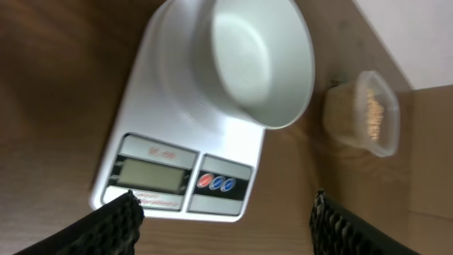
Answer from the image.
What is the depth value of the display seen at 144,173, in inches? 7.1 in from the camera.
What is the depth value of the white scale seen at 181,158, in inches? 7.9 in from the camera.
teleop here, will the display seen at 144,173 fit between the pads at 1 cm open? no
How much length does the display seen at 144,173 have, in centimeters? I'd say 5.0 cm.
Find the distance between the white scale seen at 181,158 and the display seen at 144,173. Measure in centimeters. Somewhere around 3.4 cm.
